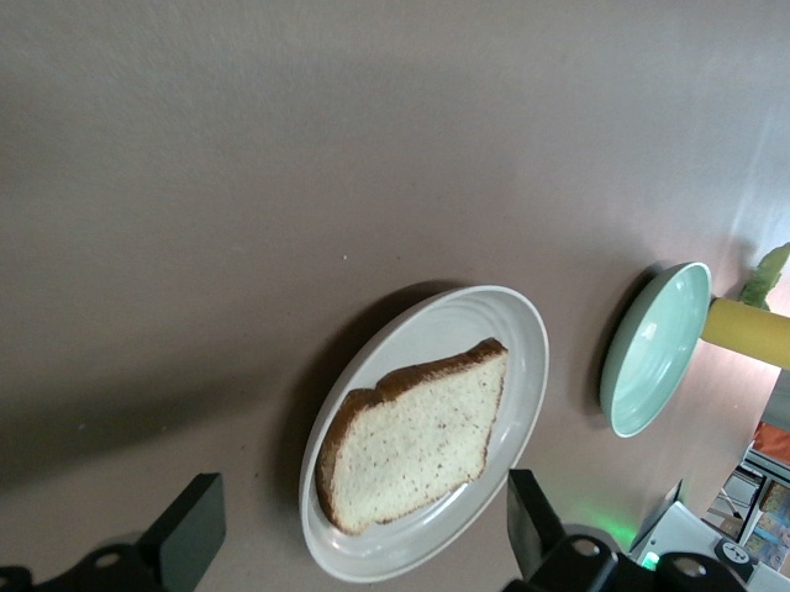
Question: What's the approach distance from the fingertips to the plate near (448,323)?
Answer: 13.1 centimeters

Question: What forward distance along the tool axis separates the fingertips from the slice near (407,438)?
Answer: 11.9 centimeters

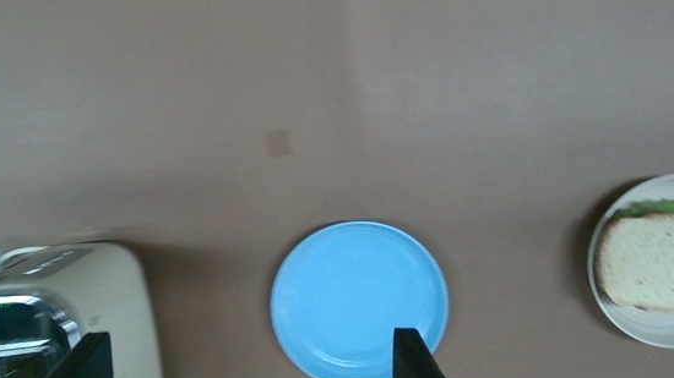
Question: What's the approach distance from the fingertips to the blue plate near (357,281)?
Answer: 38.1 centimeters

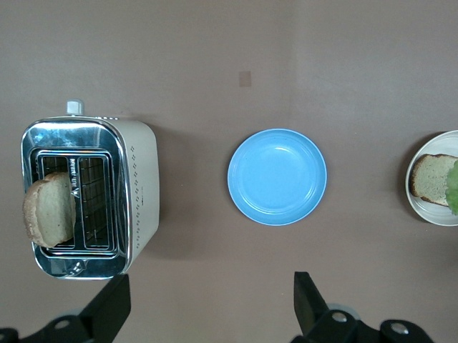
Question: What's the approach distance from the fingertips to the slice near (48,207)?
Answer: 22.0 centimeters

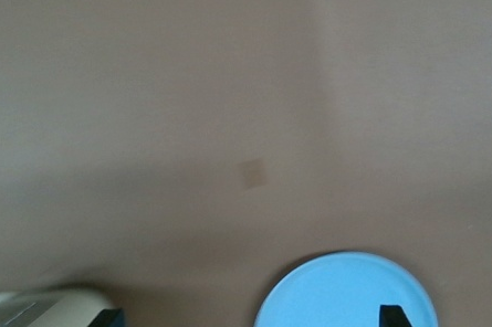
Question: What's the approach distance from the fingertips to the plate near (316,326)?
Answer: 30.1 centimeters

